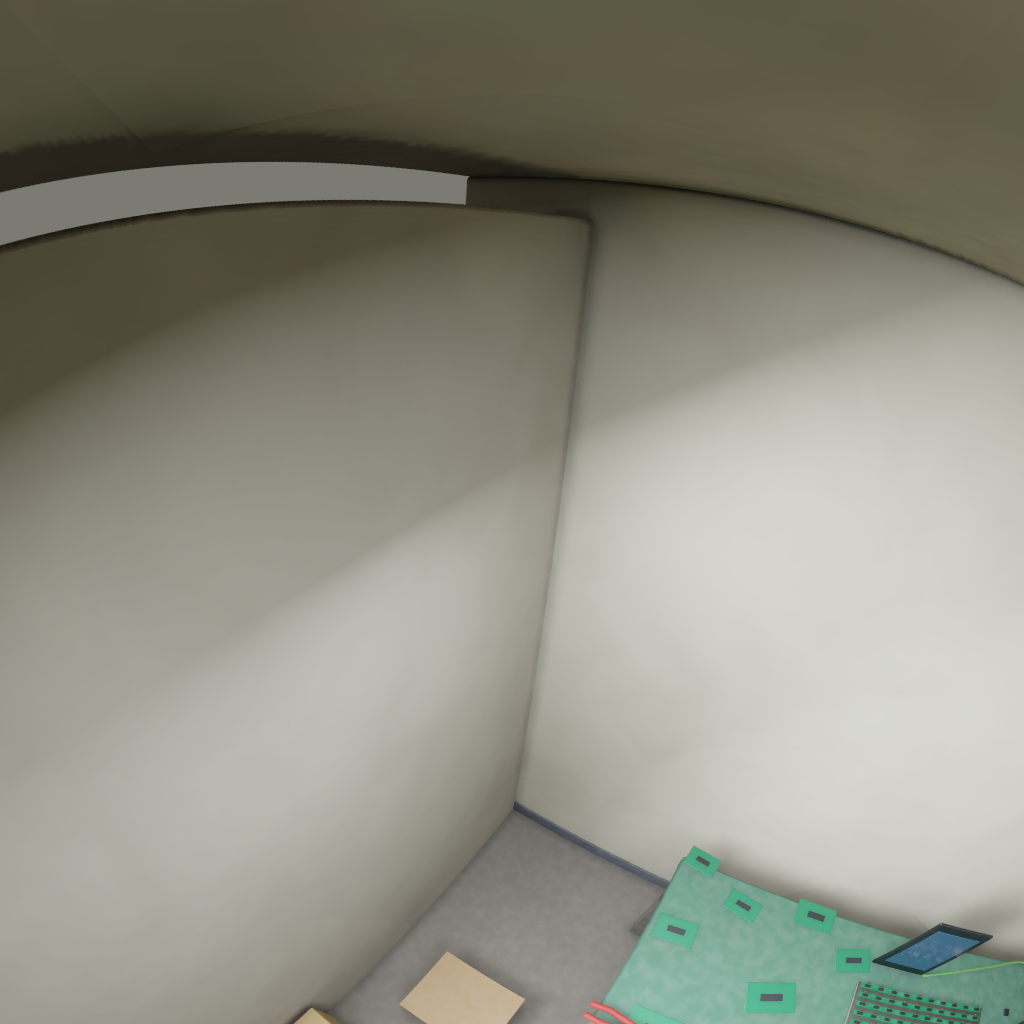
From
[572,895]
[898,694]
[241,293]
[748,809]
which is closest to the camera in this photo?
[241,293]

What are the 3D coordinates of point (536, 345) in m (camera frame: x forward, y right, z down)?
(1.069, 0.051, -0.347)

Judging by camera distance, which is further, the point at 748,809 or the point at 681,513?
the point at 748,809

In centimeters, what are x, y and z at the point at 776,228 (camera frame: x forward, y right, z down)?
(87.4, 53.4, -57.2)

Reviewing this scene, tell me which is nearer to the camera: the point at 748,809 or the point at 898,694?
the point at 898,694

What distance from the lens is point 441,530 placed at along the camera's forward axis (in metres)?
1.009

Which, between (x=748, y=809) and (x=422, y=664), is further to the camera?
(x=748, y=809)

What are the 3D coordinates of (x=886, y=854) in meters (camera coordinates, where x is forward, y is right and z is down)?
(1.245, 1.299, 1.188)

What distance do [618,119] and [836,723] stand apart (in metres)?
1.499

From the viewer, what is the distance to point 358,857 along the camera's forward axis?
1.162 m

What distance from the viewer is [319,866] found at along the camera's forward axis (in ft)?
3.318

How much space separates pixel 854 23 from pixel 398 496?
83.4 cm

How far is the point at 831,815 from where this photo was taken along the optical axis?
52.31 inches

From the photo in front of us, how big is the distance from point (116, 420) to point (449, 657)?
938 mm

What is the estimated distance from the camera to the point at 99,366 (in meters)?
0.389

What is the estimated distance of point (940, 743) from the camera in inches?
40.75

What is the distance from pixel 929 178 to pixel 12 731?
110.0 cm

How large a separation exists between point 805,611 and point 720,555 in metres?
0.266

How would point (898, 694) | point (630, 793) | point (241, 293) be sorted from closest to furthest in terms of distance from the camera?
1. point (241, 293)
2. point (898, 694)
3. point (630, 793)

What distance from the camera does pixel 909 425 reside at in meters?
0.872

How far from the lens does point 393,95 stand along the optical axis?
0.385 metres

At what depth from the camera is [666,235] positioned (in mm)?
1010

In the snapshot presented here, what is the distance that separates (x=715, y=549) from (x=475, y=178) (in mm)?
1132
